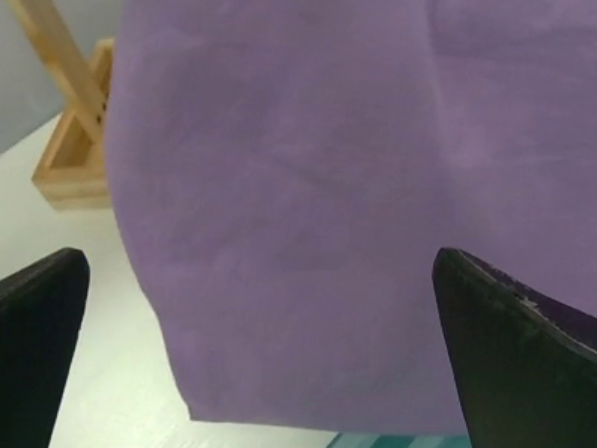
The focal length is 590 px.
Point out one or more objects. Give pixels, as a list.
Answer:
- trousers (424, 71)

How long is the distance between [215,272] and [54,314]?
0.12 meters

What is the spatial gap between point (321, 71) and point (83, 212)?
0.48 m

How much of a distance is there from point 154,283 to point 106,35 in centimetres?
66.0

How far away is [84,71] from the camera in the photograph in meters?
0.64

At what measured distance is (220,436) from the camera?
0.45 metres

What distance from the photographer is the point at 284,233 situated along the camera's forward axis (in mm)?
242

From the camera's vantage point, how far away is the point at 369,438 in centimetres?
35.8

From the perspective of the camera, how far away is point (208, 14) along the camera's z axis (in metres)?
0.18

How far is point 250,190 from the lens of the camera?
22.7cm

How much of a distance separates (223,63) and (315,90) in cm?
3.3

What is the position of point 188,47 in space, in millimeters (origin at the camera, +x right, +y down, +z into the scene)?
(-36, -59, 190)

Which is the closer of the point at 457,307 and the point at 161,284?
the point at 457,307

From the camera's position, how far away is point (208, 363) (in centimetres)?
28.2

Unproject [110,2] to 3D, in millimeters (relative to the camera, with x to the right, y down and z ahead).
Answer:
(-260, -306, 783)

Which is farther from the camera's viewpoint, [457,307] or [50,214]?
[50,214]

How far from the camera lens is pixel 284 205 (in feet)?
0.77

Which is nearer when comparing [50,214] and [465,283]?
[465,283]
